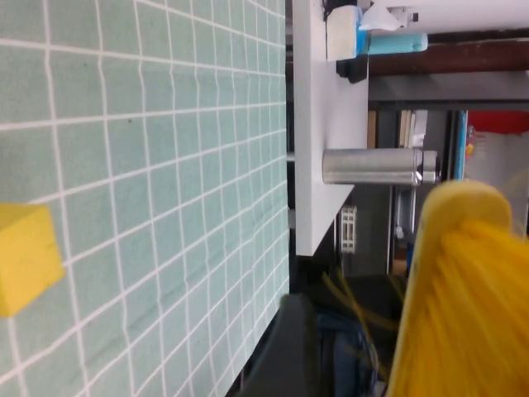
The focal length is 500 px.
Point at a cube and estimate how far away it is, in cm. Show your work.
Location: (24, 256)
Edge pixels: (32, 204), (32, 301)
Size in pixels = 301 - 204 = 97 px
Physical size ~ 4.1 cm
Depth = focal length * physical size / size in pixels = 500 * 4.1 / 97 = 21.1 cm
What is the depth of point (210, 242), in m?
0.480
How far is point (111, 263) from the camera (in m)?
0.323
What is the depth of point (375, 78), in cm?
249.1
